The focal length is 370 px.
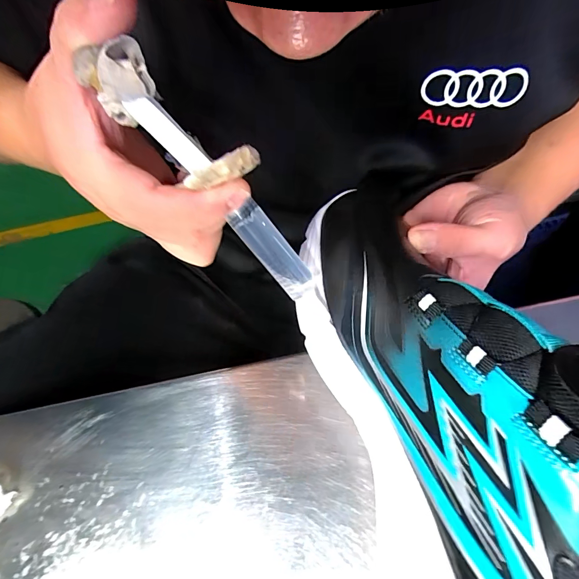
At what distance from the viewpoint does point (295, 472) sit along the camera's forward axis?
0.25 m

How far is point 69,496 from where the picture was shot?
251mm

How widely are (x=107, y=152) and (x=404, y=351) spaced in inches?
6.33

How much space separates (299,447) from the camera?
260 millimetres

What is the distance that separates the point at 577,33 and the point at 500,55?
0.05 metres

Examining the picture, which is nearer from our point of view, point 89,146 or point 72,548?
point 89,146

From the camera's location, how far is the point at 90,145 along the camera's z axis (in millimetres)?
164

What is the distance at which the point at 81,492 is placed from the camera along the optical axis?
0.827ft

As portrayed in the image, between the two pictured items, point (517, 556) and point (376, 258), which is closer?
point (517, 556)

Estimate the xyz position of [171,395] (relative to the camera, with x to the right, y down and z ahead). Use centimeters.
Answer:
(-8.9, 8.0, 28.2)

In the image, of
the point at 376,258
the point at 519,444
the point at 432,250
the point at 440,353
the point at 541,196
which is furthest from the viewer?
the point at 541,196

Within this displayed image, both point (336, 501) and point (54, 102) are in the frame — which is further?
point (336, 501)

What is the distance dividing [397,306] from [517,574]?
0.11 m

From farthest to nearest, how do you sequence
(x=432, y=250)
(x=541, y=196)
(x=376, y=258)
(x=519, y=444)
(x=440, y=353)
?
(x=541, y=196) > (x=432, y=250) > (x=376, y=258) > (x=440, y=353) > (x=519, y=444)

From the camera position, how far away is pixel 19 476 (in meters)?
0.26

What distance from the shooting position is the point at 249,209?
0.18 metres

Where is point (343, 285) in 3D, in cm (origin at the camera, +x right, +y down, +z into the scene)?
(2.9, -0.2, 20.2)

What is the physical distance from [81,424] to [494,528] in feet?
0.88

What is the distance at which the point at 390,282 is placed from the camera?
189 mm

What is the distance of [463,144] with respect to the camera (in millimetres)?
241

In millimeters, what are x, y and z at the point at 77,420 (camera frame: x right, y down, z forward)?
(-158, 97, 279)

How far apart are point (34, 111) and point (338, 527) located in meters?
0.28
